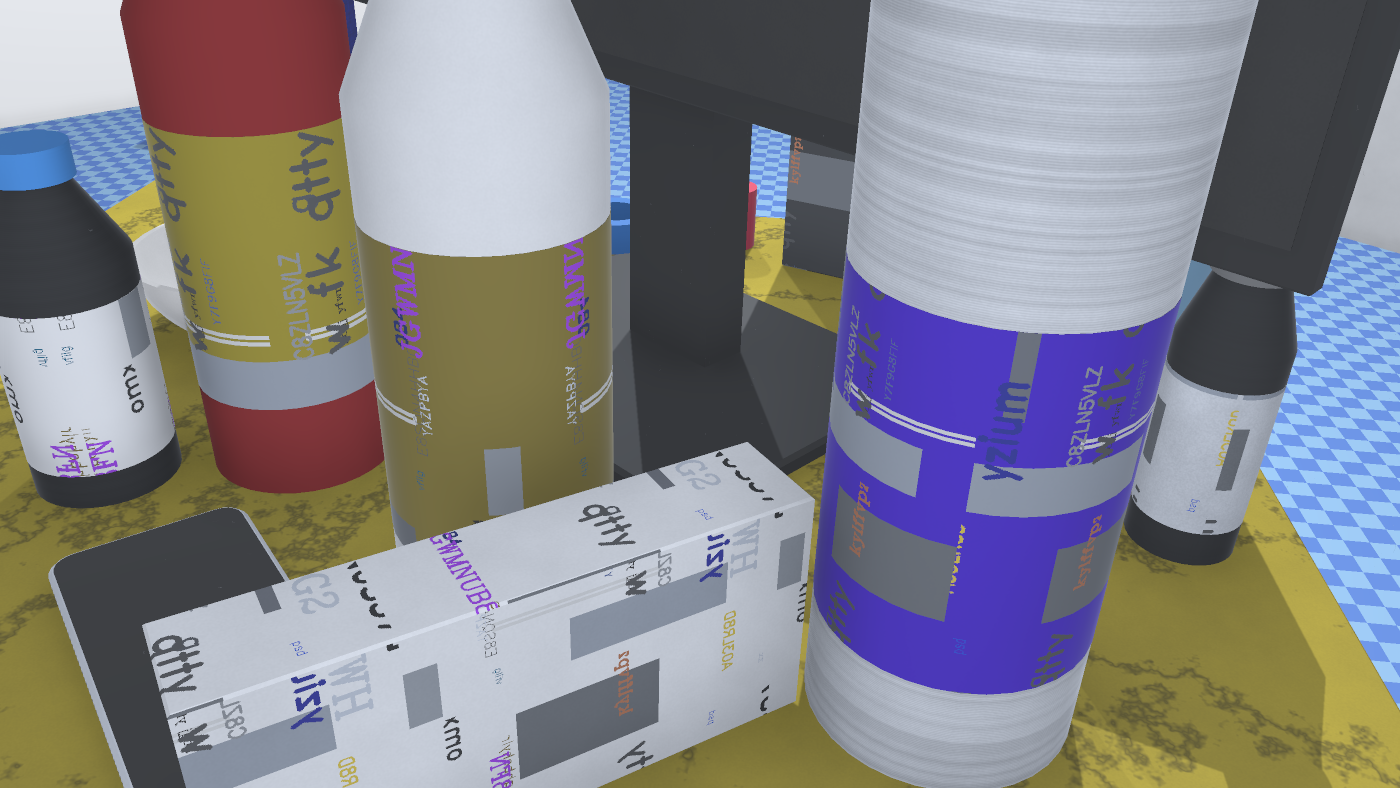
Operator: How far does the box at 507,643 lie from the point of view of this shot?
Robot: 29.8 cm
Operator: Would the bottle at 76,336 be more than 60 cm from the camera in this shot? Answer yes or no.
Robot: no
Operator: In three-dimensional space, how far apart are the bottle at 76,336 and the box at 507,643?
Robot: 23.8 cm
Operator: What distance is the surface at 469,662 from the camera at?
Robot: 29.4 cm
Operator: How far does the surface at 826,756 lie from the point of view of this shot?
Robot: 35.8 cm
